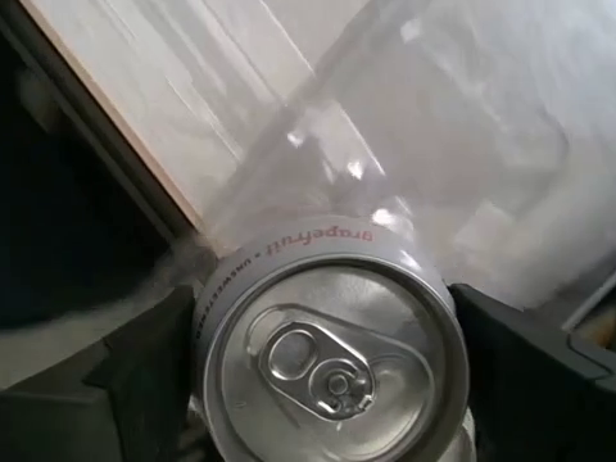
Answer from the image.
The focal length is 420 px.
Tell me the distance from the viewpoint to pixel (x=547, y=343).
~0.074m
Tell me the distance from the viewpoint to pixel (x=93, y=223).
~0.312m
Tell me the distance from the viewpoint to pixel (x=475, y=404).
~0.088m
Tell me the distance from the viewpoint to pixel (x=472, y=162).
~0.286m
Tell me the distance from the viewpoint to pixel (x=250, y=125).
~0.279m
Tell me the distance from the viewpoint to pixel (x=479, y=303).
~0.091m
